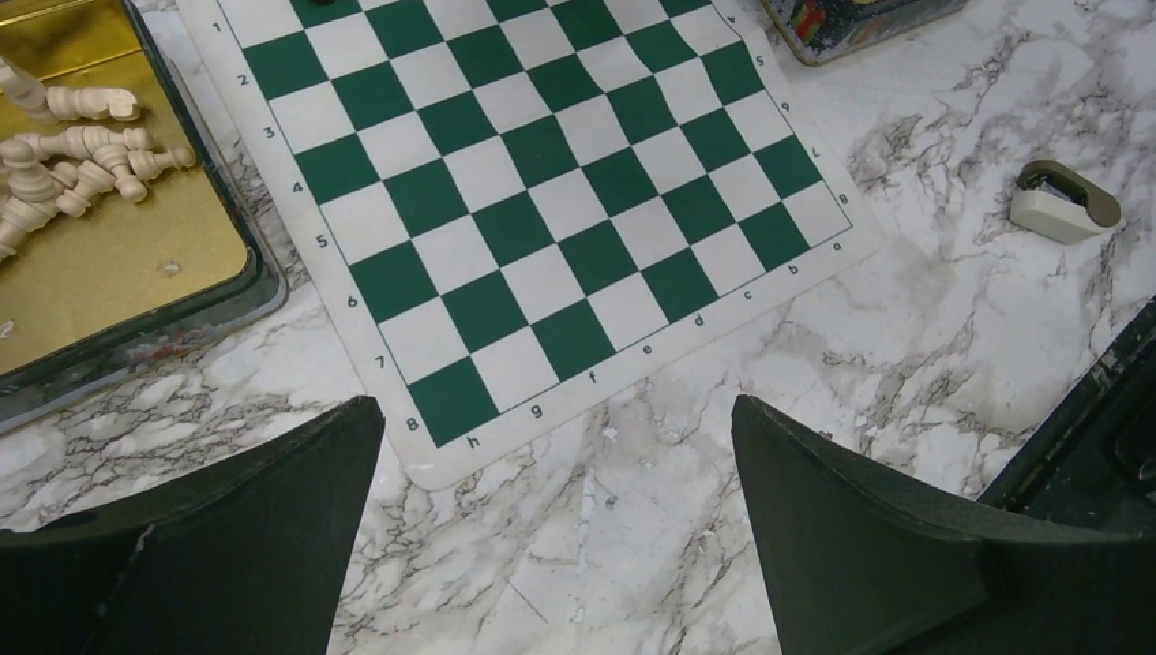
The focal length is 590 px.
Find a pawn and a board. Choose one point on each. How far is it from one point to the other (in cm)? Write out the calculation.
Pawn: at (98, 180), depth ≈ 29.5 cm
Board: at (563, 191), depth ≈ 35.7 cm
Difference in the image plane ≈ 23.3 cm
Depth difference = 35.7 - 29.5 = 6.2 cm
Distance = √(difference in the image plane² + depth difference²) = √(23.3² + 6.2²) = 24.1 cm
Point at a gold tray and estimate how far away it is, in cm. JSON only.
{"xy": [107, 265], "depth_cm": 29.9}
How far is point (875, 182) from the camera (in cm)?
40.3
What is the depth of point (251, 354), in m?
0.30
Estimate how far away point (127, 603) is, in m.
0.07
